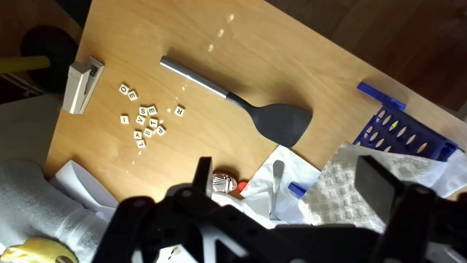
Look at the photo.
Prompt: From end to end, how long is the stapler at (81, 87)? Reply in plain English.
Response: About 0.137 metres.

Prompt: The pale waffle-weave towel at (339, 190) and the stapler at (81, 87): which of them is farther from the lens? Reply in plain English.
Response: The stapler is the farther one.

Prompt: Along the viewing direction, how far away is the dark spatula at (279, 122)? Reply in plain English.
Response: It's about 0.555 metres away.

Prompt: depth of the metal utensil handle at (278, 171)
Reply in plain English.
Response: That's 0.617 metres.

